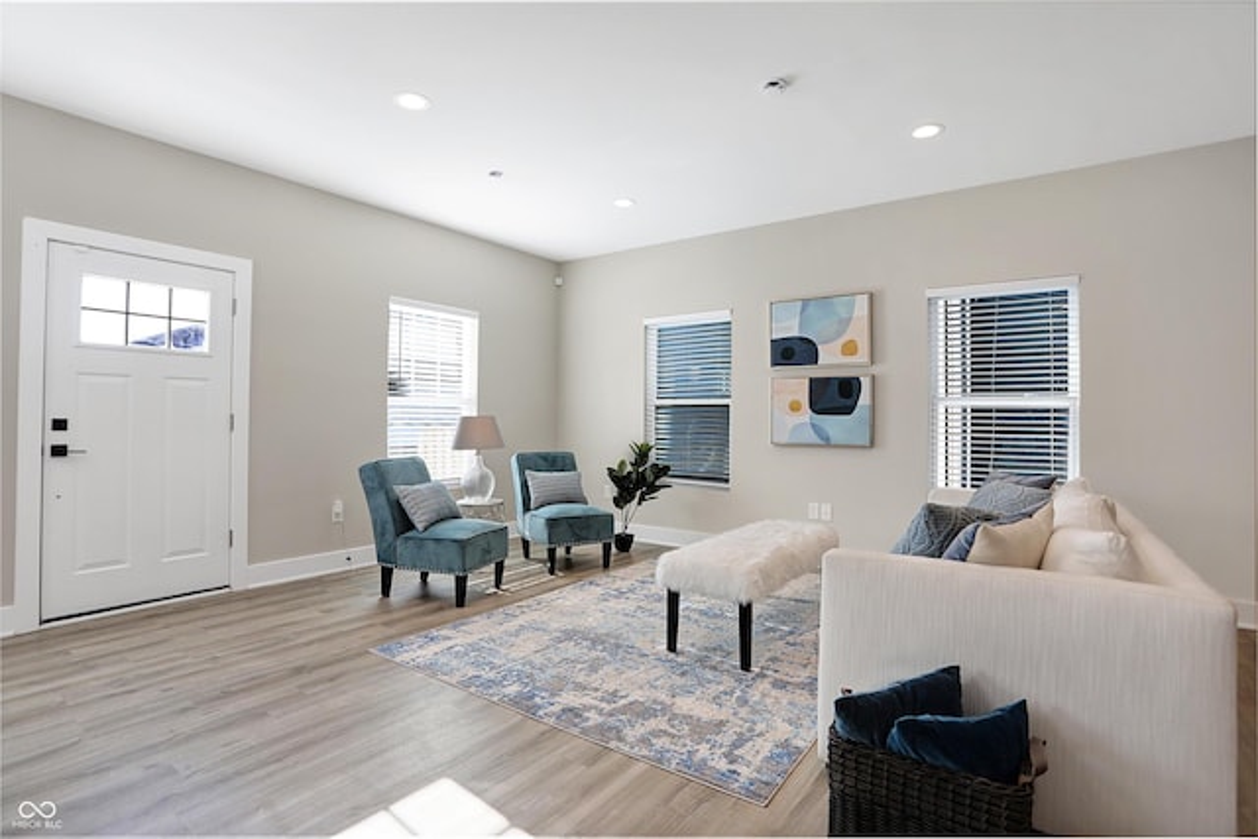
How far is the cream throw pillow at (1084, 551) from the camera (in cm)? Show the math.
Endpoints: (1044, 553), (1138, 563)
Real size: about 26.8 cm
Size in pixels = sqrt((1138 - 1044)^2 + (563 - 553)^2) = 95 px
Focal length: about 620 px
Distance = focal length * real size / size in pixels = 620 * 26.8 / 95 = 174.9 cm
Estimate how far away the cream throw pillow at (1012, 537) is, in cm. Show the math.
Endpoints: (974, 537), (1051, 536)
Real size: about 22.8 cm
Size in pixels = sqrt((1051 - 974)^2 + (537 - 536)^2) = 77 px
Distance = focal length * real size / size in pixels = 620 * 22.8 / 77 = 183.6 cm
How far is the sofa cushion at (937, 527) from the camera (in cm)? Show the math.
Endpoints: (892, 551), (995, 516)
Real size: about 38.9 cm
Size in pixels = sqrt((995 - 892)^2 + (551 - 516)^2) = 109 px
Distance = focal length * real size / size in pixels = 620 * 38.9 / 109 = 221.3 cm
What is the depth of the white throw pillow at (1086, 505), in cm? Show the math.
Endpoints: (1053, 507), (1114, 508)
Real size: about 22.2 cm
Size in pixels = sqrt((1114 - 1053)^2 + (508 - 507)^2) = 61 px
Distance = focal length * real size / size in pixels = 620 * 22.2 / 61 = 225.6 cm
